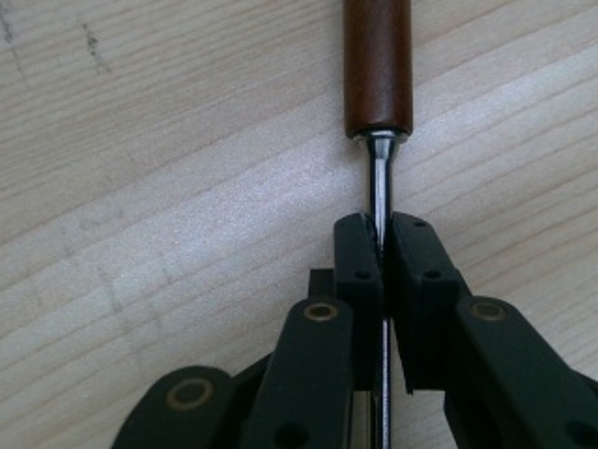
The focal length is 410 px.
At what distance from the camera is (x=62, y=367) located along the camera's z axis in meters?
0.12

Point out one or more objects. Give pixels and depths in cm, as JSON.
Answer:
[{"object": "wooden-handled utensil", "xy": [376, 64], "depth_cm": 8.2}]

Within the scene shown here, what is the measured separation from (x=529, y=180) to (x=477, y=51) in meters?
0.04

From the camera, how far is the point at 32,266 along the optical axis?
0.392ft

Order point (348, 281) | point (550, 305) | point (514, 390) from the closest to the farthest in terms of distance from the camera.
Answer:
point (514, 390), point (348, 281), point (550, 305)

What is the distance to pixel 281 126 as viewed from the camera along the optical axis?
0.12m

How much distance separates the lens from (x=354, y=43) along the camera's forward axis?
0.278 ft

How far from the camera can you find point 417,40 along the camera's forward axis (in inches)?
4.52

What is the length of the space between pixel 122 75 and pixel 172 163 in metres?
0.03

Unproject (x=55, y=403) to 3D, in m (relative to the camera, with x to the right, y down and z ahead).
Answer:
(-0.067, 0.049, 0.117)

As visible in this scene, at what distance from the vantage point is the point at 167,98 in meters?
0.12

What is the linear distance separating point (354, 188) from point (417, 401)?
2.38 inches

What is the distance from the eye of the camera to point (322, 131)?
0.379 ft

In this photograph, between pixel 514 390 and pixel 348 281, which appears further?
pixel 348 281

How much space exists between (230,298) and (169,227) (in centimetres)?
2.6

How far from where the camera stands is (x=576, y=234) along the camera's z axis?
0.11 meters

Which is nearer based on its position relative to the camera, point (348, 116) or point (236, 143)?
point (348, 116)

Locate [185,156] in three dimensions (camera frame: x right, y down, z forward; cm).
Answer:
(-3.2, -1.9, 11.8)
